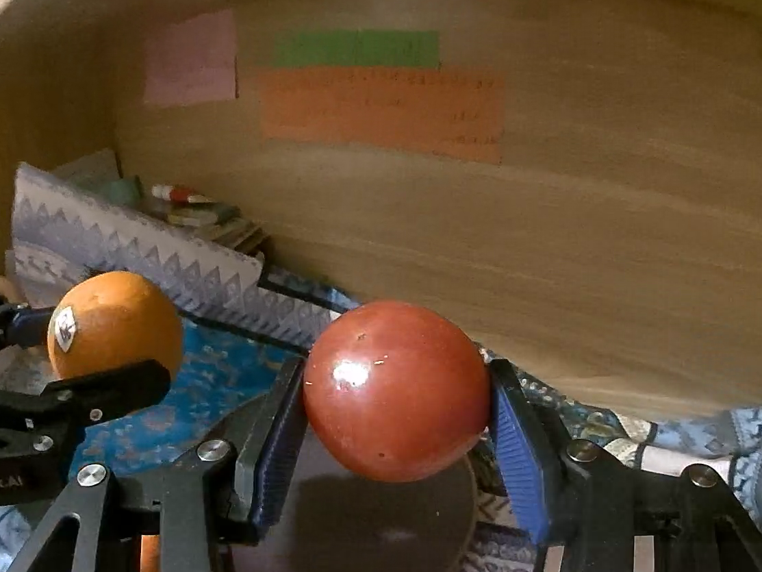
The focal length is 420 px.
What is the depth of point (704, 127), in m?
0.204
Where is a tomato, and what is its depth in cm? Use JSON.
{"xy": [396, 389], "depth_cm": 9.0}
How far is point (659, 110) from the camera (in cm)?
21.4
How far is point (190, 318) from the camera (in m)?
0.306
